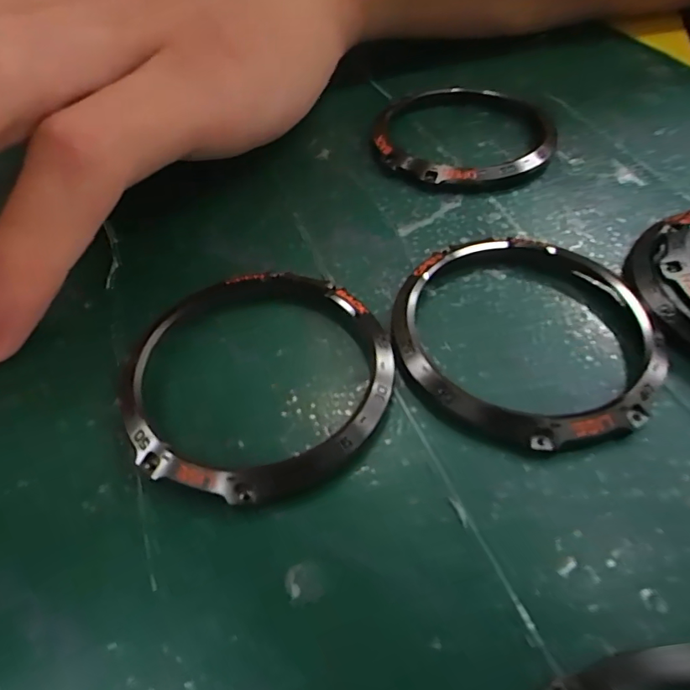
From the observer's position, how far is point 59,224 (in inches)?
3.51

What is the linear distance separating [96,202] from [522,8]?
0.152 meters

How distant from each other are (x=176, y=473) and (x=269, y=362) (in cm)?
2.6

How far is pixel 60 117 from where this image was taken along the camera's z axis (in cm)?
8.6

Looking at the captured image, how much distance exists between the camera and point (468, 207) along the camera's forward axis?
0.117 metres

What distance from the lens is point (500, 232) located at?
112mm

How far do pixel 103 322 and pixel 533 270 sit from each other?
88mm

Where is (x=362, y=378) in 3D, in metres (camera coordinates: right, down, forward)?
(0.003, 0.006, 0.086)

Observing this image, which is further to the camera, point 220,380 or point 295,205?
point 295,205

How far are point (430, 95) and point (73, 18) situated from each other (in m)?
0.092

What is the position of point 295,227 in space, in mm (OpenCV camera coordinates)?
(-11, -27, 117)

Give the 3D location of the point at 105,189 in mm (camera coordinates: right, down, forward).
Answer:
(-43, -28, 92)

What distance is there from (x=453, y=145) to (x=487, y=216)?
0.100 ft

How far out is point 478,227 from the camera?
0.112 meters

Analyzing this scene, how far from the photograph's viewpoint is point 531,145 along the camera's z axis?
0.412 ft

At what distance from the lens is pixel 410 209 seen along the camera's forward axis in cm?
11.8

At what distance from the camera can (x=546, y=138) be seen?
0.127 metres

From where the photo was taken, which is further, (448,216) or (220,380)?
(448,216)

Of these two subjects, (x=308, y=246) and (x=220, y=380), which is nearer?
(x=220, y=380)

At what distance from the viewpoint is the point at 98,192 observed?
0.301ft
